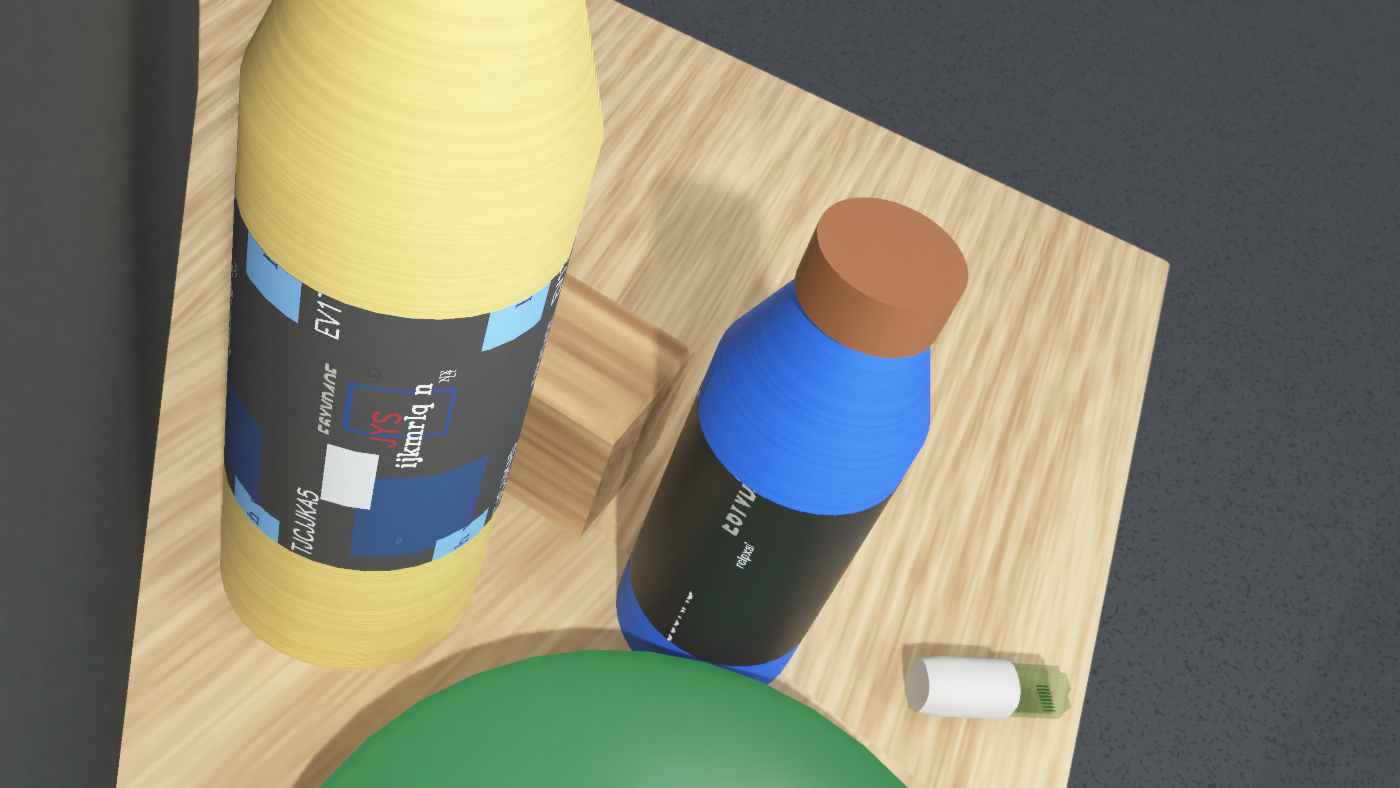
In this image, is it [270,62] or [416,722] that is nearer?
[270,62]

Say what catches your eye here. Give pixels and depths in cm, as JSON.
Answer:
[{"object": "block", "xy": [593, 407], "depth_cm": 32.6}, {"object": "plug", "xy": [986, 688], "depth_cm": 33.9}]

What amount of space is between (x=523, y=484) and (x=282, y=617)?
2.83 inches

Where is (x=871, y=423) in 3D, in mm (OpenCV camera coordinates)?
(33, 6, 265)

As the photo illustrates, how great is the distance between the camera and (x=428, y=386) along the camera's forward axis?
0.242 m

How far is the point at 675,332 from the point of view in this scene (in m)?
0.411

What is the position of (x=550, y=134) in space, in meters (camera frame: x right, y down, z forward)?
(-0.023, -0.041, 0.216)

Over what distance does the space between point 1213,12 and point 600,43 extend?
2211mm

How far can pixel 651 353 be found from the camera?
0.343 m

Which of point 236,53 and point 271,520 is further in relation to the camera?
point 236,53

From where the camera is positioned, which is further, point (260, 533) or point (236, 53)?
point (236, 53)

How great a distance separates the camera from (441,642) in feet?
1.053

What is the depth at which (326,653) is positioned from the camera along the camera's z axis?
30.4 cm

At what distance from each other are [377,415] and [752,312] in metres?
0.079

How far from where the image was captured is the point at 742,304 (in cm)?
42.7

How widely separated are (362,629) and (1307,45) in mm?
2522

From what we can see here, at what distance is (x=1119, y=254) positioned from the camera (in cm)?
50.1

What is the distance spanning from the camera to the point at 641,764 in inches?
11.96
